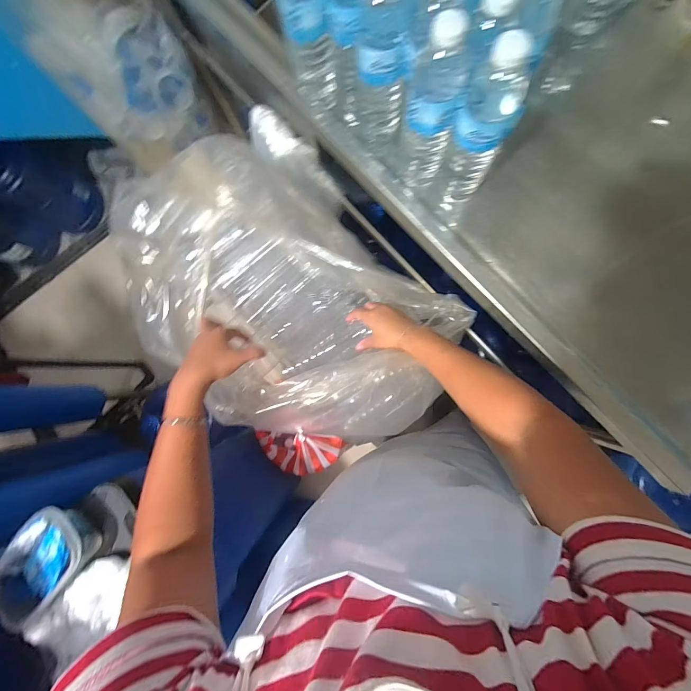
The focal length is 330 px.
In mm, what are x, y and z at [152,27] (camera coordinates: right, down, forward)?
(-529, -868, 897)

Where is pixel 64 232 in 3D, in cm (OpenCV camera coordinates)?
(-133.6, -53.7, 156.0)

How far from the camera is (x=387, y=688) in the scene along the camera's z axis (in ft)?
0.478

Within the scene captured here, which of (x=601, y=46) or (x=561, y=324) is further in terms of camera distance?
(x=601, y=46)

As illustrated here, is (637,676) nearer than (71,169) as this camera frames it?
Yes

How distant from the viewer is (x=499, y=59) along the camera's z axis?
1.050ft

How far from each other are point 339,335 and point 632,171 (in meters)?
0.541

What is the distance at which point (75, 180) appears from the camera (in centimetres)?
148.8

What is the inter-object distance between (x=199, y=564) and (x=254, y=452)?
945 millimetres

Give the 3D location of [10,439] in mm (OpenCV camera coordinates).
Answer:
(-1128, 318, 1106)

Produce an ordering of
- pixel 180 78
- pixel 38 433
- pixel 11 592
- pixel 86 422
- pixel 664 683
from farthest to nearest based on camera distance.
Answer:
1. pixel 86 422
2. pixel 38 433
3. pixel 180 78
4. pixel 11 592
5. pixel 664 683

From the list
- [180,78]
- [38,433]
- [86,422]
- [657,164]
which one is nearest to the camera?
[657,164]

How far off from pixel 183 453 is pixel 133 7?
1.169m

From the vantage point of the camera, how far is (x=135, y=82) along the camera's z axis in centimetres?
94.1

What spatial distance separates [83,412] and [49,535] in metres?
1.165

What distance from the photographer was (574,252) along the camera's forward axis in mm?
488

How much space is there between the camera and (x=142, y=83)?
949 millimetres

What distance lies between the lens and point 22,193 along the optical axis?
1.263m

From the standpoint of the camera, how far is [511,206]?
1.682ft

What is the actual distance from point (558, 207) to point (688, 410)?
13.16 inches

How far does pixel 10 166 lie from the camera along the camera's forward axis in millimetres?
1180

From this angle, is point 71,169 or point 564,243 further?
point 71,169

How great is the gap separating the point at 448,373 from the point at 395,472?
14.5 cm
